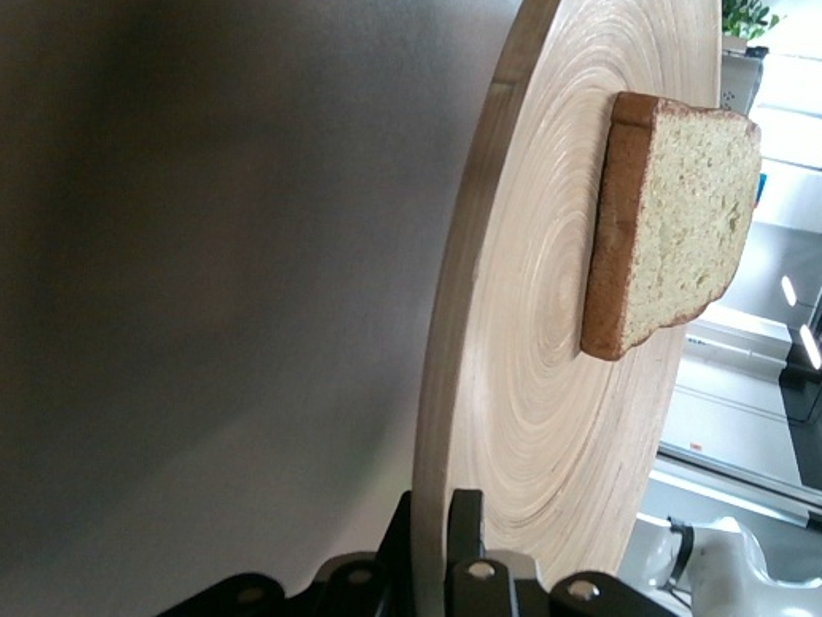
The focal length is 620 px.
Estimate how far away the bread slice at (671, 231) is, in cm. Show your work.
Actual size ≈ 9.4 cm
Edge pixels: (656, 330), (691, 107)
Apparent size = √((691 - 656)² + (330 - 107)²) = 226 px
Distance from the camera = focal length × actual size / apparent size = 620 × 9.4 / 226 = 25.8 cm
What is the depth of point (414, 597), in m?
0.132
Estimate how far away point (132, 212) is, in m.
0.153
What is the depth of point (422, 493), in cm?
12.6
